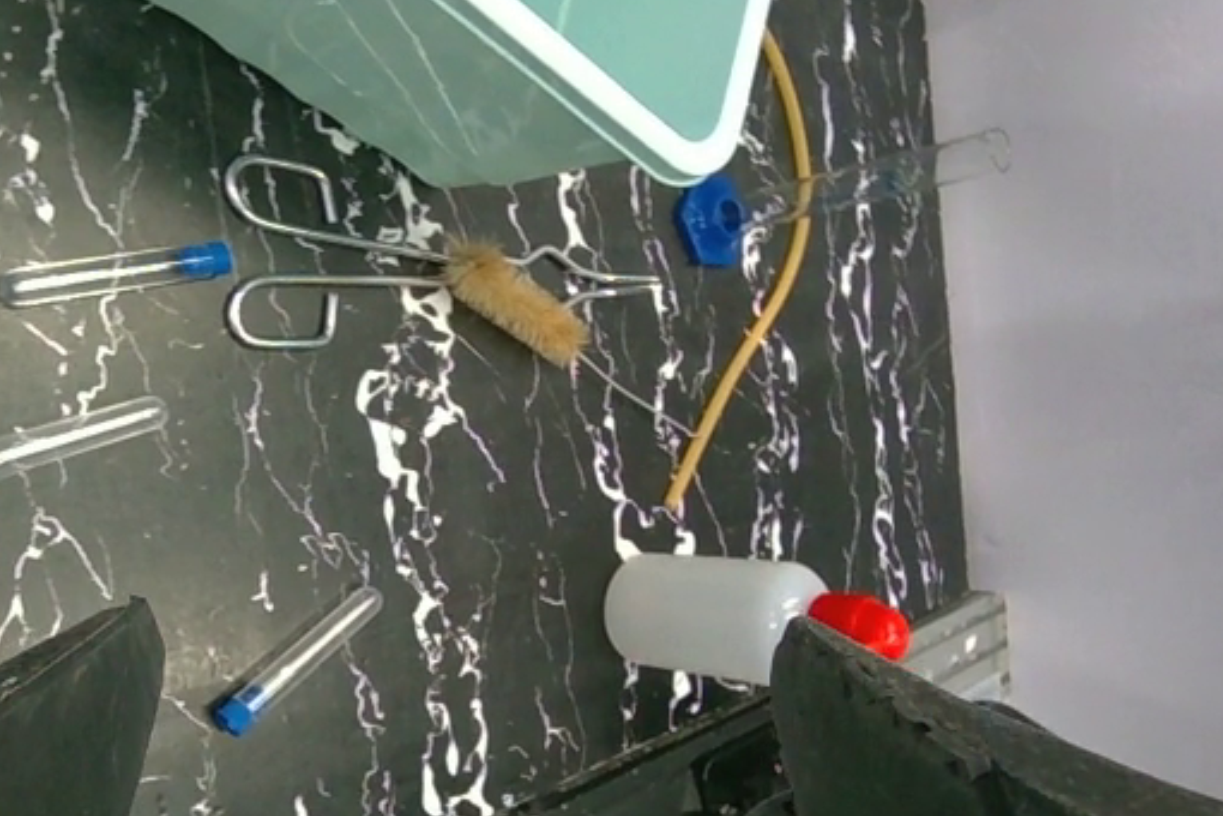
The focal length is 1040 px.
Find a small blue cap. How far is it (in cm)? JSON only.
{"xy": [706, 210], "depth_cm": 57.8}
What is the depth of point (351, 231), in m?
0.443
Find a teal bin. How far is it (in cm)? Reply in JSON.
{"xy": [516, 32], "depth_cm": 30.7}
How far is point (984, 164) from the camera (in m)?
0.760
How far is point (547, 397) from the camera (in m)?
0.516
